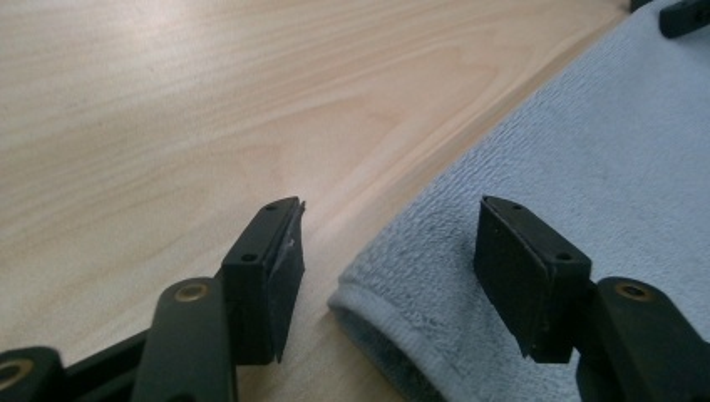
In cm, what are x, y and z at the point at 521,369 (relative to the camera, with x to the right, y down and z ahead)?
(4.3, 4.3, 9.2)

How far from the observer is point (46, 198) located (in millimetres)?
105

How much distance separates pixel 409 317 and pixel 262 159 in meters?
0.078

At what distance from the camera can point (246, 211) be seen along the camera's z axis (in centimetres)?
12.0

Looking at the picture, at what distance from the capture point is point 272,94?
0.486 ft

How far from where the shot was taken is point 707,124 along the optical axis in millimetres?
215

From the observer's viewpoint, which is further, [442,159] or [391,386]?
[442,159]

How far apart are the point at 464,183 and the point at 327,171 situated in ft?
0.165

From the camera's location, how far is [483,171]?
127 millimetres

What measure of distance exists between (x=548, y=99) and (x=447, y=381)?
142 mm

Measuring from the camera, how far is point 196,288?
67 millimetres

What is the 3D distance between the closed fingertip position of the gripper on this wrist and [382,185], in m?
0.032

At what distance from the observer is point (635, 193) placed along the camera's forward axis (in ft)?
0.552

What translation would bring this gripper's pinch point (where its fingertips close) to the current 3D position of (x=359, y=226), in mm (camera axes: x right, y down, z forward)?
(-9, 3, 17)

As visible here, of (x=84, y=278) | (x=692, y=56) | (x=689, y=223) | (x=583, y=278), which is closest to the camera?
(x=583, y=278)

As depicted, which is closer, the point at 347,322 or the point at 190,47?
the point at 347,322

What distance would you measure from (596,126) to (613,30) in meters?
0.088

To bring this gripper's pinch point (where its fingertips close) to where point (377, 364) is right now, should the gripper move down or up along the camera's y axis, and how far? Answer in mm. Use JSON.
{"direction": "down", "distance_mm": 34}

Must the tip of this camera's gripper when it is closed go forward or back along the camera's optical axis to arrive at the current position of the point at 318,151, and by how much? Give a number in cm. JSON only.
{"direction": "forward", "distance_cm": 2.9}

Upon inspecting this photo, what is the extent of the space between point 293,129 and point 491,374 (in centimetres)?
10.6

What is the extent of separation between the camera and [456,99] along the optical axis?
0.591 feet

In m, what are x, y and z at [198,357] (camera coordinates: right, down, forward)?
(-0.023, 0.023, 0.053)

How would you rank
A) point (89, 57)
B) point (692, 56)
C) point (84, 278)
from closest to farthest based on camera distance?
point (84, 278), point (89, 57), point (692, 56)

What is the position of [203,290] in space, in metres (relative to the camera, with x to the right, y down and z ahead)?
(-0.028, 0.017, 0.067)

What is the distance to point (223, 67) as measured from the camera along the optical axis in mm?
148

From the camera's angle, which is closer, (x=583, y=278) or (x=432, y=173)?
(x=583, y=278)

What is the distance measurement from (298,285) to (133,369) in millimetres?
48
